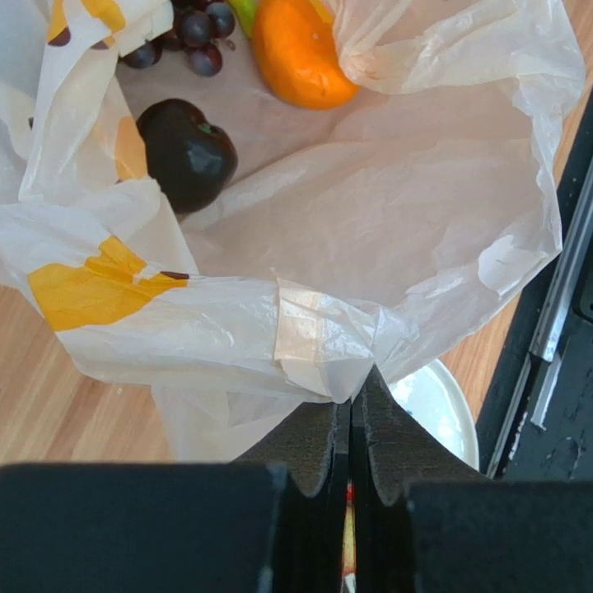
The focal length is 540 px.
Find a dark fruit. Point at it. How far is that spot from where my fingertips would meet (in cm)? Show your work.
Where the fingertips would meet: pixel (352, 369), depth: about 14.9 cm
Dark fruit: pixel (186, 151), depth: about 30.4 cm
Forward = object depth - fingertip depth = 30.4 - 14.9 = 15.5 cm
Right of the fingertips: about -9.5 cm
Down from the fingertips: about -10.5 cm
Straight-line distance = sqrt(forward^2 + right^2 + down^2) = sqrt(15.5^2 + (-9.5)^2 + (-10.5)^2) = 21.0 cm
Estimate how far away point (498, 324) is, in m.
0.437
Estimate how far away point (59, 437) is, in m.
0.316
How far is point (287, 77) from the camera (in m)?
0.346
